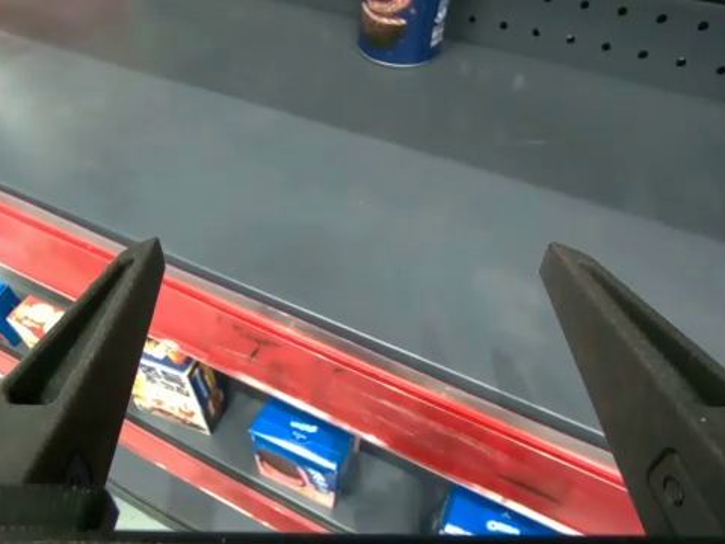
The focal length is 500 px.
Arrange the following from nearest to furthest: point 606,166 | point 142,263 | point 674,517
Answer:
point 674,517 < point 142,263 < point 606,166

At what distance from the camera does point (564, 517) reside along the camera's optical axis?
0.24m

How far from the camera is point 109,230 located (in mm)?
263

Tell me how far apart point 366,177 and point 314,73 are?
0.388 feet

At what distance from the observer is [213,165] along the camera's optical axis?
0.30 meters

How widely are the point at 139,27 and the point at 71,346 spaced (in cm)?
40.6

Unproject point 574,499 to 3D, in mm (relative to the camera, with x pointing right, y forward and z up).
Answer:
(95, 232, -102)

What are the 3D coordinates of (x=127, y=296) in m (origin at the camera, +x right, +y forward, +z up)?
(-0.047, 0.096, -0.005)

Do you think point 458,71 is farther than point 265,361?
Yes

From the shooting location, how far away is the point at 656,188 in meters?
0.33

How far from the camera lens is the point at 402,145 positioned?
33.1cm

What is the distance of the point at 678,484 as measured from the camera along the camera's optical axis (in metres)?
0.08

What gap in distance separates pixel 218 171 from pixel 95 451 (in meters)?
0.24

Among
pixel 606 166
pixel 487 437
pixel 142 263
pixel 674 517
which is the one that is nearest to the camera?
pixel 674 517

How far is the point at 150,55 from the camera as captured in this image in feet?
1.23

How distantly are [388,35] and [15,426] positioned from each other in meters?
0.36

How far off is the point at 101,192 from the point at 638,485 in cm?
28.8

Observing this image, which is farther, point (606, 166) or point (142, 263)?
point (606, 166)

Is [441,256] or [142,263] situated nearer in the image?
[142,263]

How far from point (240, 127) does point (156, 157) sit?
5.9 centimetres

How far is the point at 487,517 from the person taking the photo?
43.9 centimetres

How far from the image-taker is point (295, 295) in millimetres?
251

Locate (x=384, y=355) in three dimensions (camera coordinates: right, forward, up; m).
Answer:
(0.009, 0.238, -0.040)
